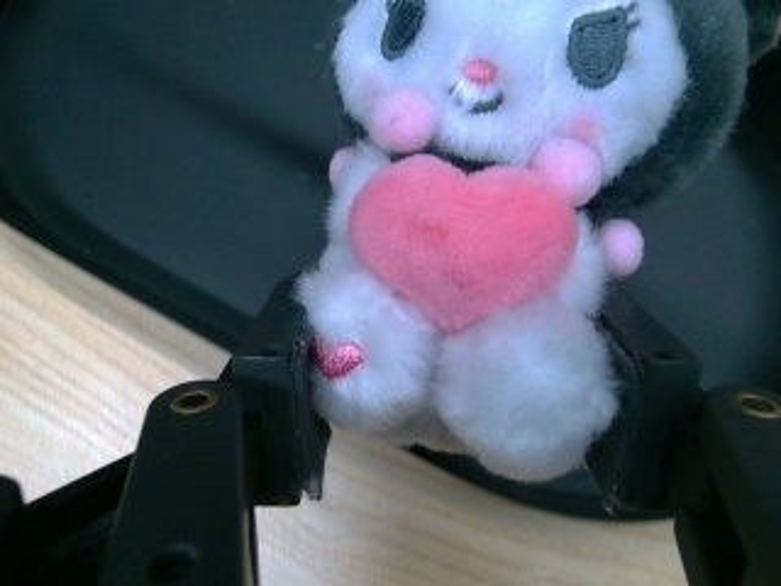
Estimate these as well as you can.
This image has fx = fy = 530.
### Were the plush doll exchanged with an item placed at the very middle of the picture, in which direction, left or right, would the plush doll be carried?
left

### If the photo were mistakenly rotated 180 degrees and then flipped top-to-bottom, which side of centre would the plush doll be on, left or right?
left

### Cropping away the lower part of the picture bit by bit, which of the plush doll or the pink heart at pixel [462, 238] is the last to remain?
the plush doll

